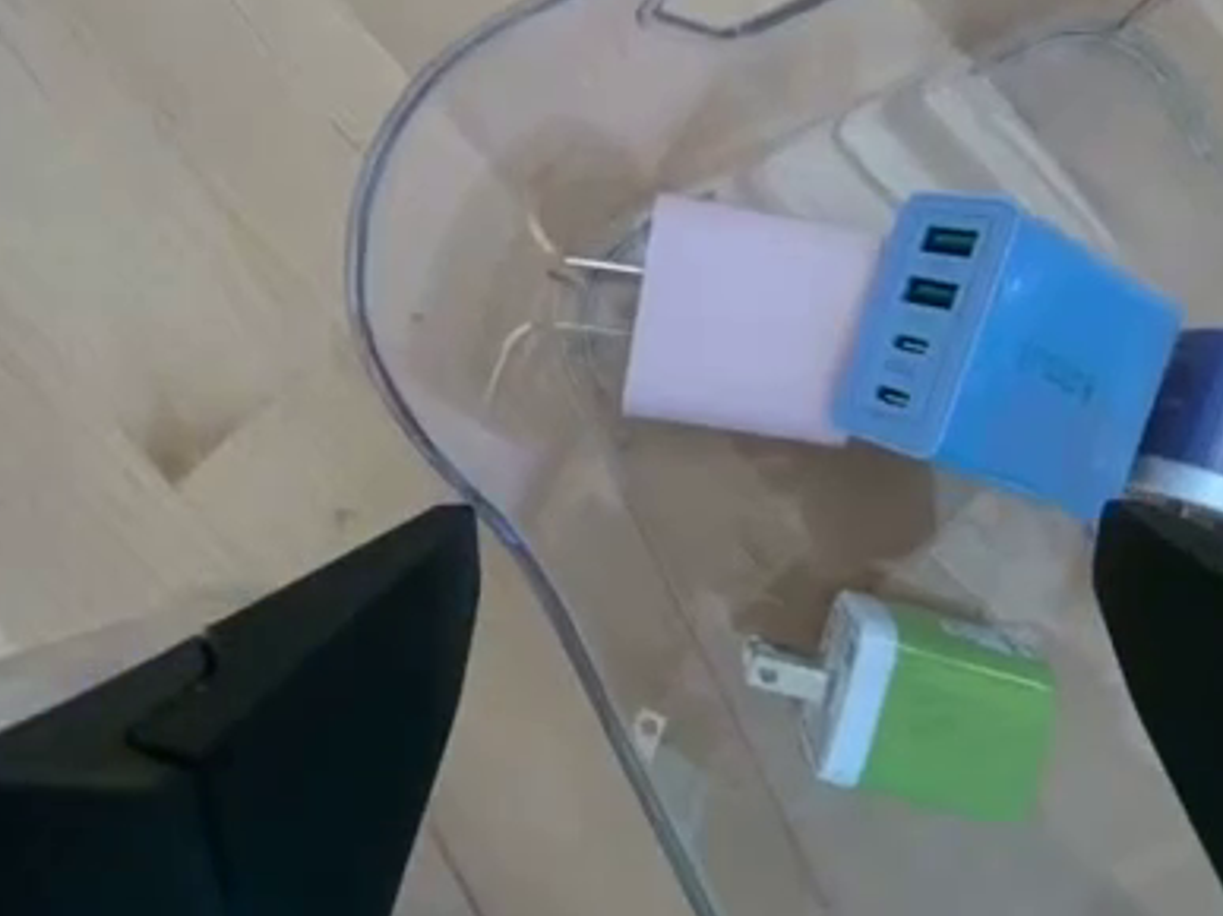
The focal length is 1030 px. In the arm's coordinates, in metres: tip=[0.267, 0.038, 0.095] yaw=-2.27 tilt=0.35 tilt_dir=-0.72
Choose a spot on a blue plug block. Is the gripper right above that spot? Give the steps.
Blue plug block: pixel (1012, 336)
Spot straight below the gripper: (749, 457)
Gap right in the picture ≈ 0.041 m
Gap up in the picture ≈ 0.024 m
Picture right, in the arm's axes = (cos(yaw), sin(yaw)) = (cos(-2.27), sin(-2.27)) = (-0.644, -0.765)
Picture up, in the arm's axes = (-sin(yaw), cos(yaw)) = (0.765, -0.644)
Move = gap right × picture right + gap up × picture up = 0.041 × (-0.644, -0.765) + 0.024 × (0.765, -0.644) = (-0.008, -0.047) m
Goal = tip + move = (0.267, 0.038) + (-0.008, -0.047) = (0.259, -0.009) m
Distance to move = √((-0.008)² + (-0.047)²) = 0.048 m
Lined up (within 0.02 m)? 0.048 ≥ 0.02, so no
